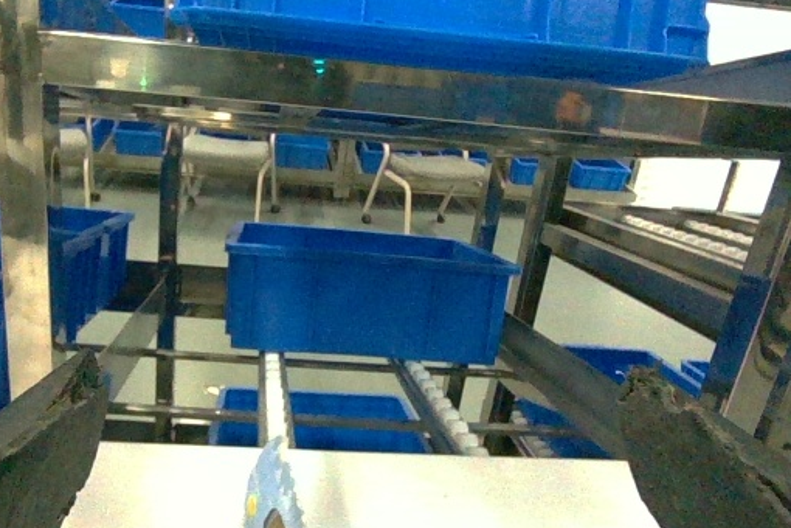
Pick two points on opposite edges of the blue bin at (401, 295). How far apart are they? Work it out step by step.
True size ≈ 44.7 cm
Endpoints: (227, 284), (503, 302)
Size in the image = √((503 - 227)² + (302 - 284)²) = 277 px
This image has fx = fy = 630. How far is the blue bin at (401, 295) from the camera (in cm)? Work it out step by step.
Distance from the camera = focal length · true size / size in the image = 630 · 44.7 / 277 = 101.7 cm
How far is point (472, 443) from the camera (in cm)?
73.6
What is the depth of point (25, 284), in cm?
50.5
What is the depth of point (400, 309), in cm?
100.8
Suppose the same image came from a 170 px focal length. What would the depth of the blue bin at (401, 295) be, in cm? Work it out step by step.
Distance from the camera = focal length · true size / size in the image = 170 · 44.7 / 277 = 27.4 cm
